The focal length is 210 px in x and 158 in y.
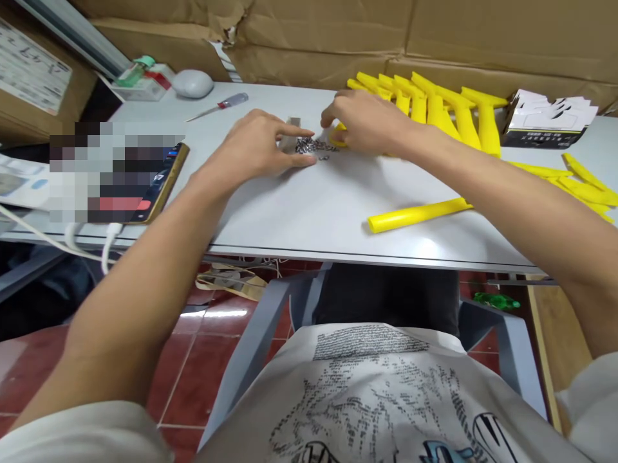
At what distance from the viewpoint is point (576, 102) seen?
0.656ft

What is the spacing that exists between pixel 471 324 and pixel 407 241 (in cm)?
46.8

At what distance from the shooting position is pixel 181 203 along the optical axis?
240mm

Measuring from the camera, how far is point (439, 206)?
0.222 meters

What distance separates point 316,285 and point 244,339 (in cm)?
24.6

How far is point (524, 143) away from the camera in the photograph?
23.6 centimetres

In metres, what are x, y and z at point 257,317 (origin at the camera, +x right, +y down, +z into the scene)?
(-0.087, 0.216, 0.442)

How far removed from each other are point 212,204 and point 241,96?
11.21 inches

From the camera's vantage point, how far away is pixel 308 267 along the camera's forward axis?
1092mm

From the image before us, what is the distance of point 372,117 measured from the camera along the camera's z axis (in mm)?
196

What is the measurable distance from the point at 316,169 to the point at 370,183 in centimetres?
8.2

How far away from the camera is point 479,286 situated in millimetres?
877

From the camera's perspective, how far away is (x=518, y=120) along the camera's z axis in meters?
0.225

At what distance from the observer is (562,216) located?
10.6 cm

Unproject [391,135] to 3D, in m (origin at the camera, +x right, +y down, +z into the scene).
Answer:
(0.080, -0.125, 0.184)

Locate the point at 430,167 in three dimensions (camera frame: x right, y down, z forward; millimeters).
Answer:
(114, -81, 170)

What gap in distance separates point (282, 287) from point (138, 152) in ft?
1.195

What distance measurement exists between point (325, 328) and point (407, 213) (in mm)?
391
